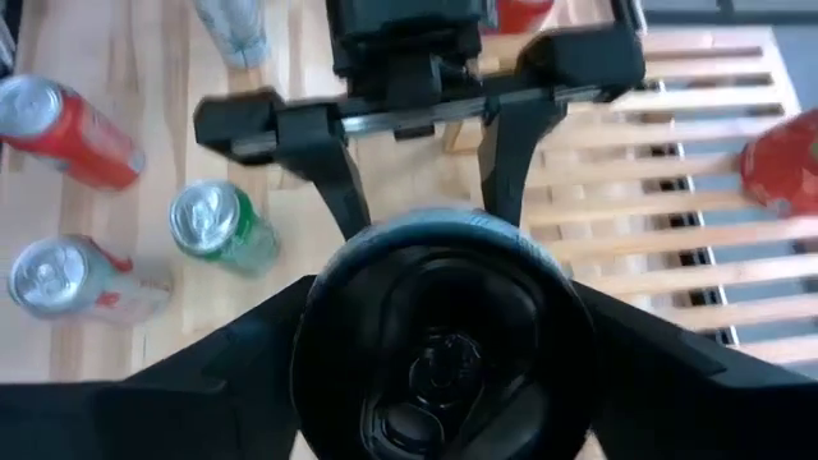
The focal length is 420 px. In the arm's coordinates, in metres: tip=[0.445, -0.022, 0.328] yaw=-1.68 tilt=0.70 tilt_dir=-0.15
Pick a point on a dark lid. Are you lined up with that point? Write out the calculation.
Dark lid: at (440, 334)
Where the gripper would land, going straight down: (446, 296)
Gap right in the picture ≈ -0.005 m
Gap up in the picture ≈ -0.013 m
Picture right, in the arm's axes = (cos(yaw), sin(yaw)) = (cos(-1.68), sin(-1.68)) = (-0.109, -0.994)
Picture up, in the arm's axes = (-sin(yaw), cos(yaw)) = (0.994, -0.109)
Move = gap right * picture right + gap up * picture up = -0.005 * (-0.109, -0.994) + (-0.013) * (0.994, -0.109) = (-0.012, 0.006) m
New position = tip + move = (0.445, -0.022) + (-0.012, 0.006) = (0.433, -0.016) m
Length of the move = sqrt((-0.012)^2 + 0.006^2) = 0.013 m
Lined up (within 0.02 m)? 0.013 < 0.02, so yes
